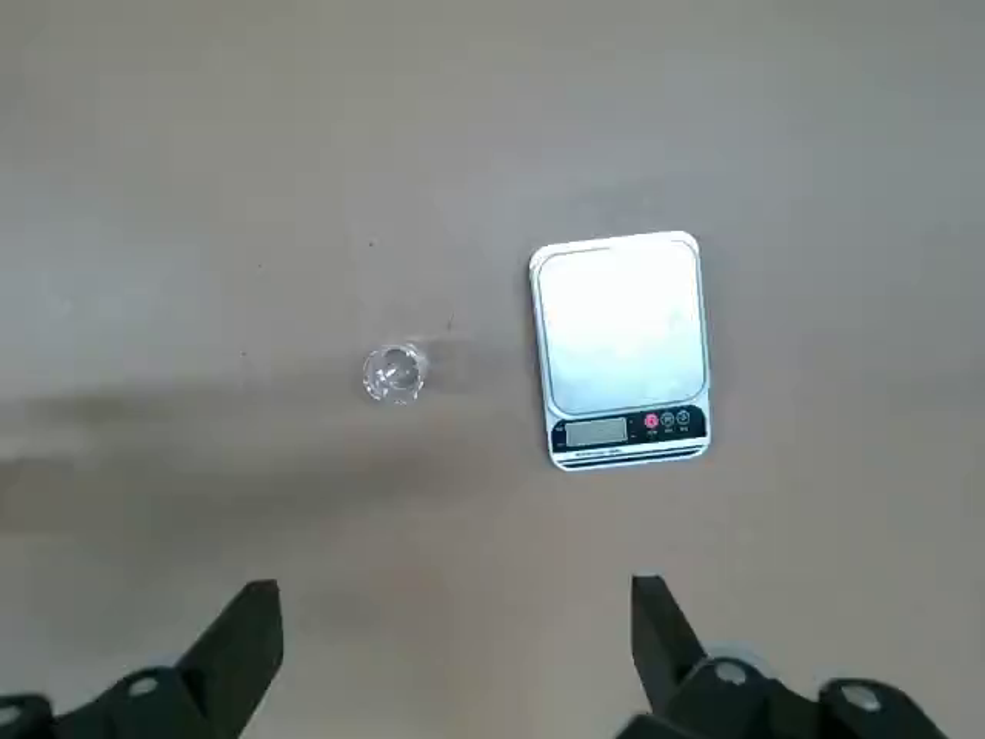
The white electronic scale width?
5.8 in.
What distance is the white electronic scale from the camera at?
20.3 in.
